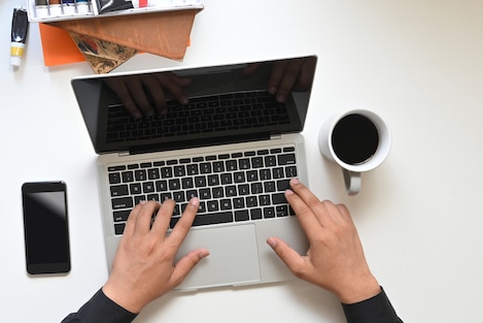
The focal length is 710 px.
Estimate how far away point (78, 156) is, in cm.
104.3
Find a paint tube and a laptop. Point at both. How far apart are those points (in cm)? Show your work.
Paint tube: at (19, 35), depth ≈ 103.4 cm
Laptop: at (205, 161), depth ≈ 101.8 cm
Difference across the image ≈ 32.6 cm
Depth difference = 103.4 - 101.8 = 1.6 cm
Straight-line distance = √(difference across the image² + depth difference²) = √(32.6² + 1.6²) = 32.6 cm
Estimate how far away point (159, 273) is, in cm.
99.7
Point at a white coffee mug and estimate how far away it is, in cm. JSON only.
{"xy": [355, 144], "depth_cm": 98.9}
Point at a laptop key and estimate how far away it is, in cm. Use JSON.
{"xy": [213, 218], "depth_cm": 101.7}
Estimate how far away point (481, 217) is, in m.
1.046
